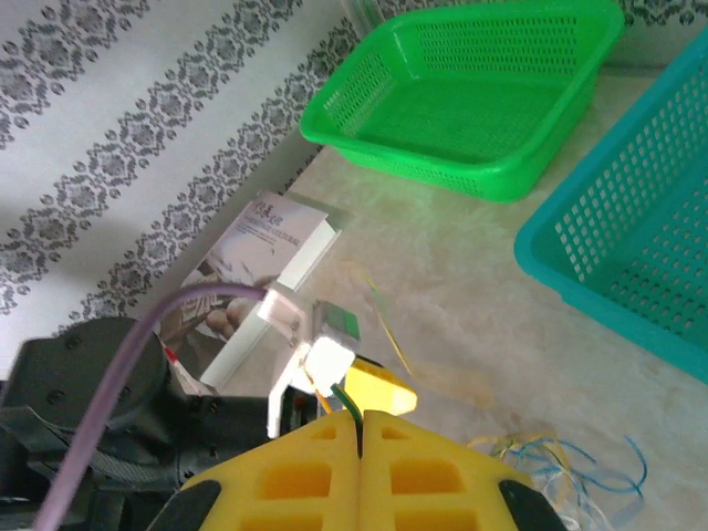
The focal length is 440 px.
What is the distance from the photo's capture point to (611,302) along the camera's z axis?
28.9cm

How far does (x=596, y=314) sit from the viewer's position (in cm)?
29.2

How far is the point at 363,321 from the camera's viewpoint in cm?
51.1

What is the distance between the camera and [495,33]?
572 mm

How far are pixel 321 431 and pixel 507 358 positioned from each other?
1.194ft

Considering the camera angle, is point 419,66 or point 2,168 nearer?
point 2,168

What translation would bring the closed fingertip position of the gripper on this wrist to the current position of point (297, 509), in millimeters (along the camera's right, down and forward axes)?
(-8, -3, -35)

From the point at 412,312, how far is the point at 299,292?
0.172m

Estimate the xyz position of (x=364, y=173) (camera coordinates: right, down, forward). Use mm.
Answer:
(15, -146, 658)

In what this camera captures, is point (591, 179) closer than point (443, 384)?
Yes

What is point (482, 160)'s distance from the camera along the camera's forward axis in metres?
0.548

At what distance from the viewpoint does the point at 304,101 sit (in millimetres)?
769

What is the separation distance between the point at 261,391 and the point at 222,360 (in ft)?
0.209

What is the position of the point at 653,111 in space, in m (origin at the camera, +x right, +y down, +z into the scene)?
(0.249, -0.133, 0.359)

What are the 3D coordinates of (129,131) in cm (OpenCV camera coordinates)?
(-31.4, -19.4, 60.3)

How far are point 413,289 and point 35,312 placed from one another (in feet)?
1.733

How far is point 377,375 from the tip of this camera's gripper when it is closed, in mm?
238

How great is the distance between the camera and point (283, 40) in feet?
2.301

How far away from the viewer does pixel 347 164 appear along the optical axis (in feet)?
2.258

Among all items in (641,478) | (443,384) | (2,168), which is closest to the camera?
(641,478)

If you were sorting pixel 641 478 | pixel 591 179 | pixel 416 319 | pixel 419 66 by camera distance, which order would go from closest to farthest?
pixel 641 478
pixel 591 179
pixel 416 319
pixel 419 66

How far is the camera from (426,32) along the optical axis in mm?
648

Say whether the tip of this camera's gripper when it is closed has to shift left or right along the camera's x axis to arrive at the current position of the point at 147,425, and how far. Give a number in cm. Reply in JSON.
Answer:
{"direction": "left", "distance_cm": 9.6}

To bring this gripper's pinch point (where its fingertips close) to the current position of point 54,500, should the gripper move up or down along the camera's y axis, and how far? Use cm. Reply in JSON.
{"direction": "down", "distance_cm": 5.5}

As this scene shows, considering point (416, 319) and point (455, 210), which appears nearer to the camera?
point (416, 319)

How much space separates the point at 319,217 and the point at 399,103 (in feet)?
0.847

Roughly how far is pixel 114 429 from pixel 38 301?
0.537m
